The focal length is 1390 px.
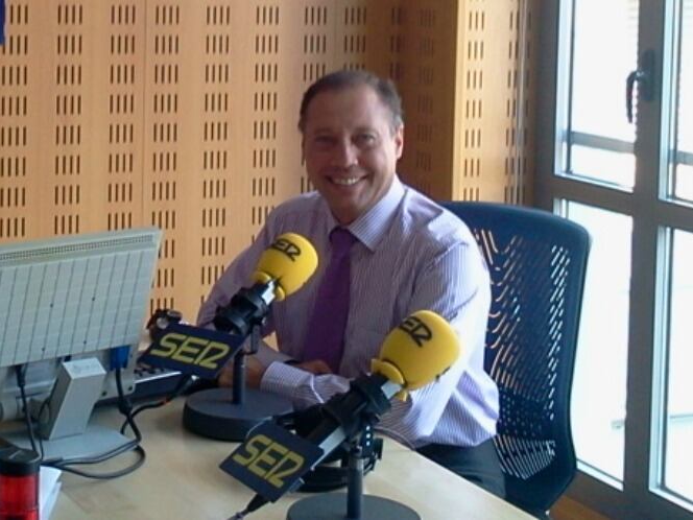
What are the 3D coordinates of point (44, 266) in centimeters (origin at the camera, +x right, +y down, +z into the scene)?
(-45, 1, 209)

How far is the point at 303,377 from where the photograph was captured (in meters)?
2.50

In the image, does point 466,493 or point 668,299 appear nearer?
point 466,493

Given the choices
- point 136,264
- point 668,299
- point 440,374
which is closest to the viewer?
point 440,374

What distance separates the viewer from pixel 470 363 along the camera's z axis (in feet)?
8.72

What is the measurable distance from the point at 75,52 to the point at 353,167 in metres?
1.19

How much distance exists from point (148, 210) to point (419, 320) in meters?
2.05

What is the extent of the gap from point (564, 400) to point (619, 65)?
50.8 inches

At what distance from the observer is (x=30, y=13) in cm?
351

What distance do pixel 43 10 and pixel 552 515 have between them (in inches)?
75.9

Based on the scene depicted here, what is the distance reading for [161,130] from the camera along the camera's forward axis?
3.76 m

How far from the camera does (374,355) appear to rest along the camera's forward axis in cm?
264

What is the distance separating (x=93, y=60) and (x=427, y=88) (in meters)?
0.96

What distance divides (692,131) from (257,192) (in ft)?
4.03

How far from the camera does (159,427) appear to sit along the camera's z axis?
2391mm

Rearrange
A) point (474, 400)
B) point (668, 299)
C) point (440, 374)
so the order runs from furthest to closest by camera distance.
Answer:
point (668, 299) > point (474, 400) > point (440, 374)

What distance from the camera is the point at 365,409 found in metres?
1.82

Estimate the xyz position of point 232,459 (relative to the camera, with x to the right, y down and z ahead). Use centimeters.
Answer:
(-15, 26, 184)

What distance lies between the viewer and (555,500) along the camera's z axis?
8.82 feet

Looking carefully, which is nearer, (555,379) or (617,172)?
(555,379)

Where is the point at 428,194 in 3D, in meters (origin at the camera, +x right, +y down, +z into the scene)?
(0.24, -0.19, 4.01)

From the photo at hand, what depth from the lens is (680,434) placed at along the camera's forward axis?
3.59 metres
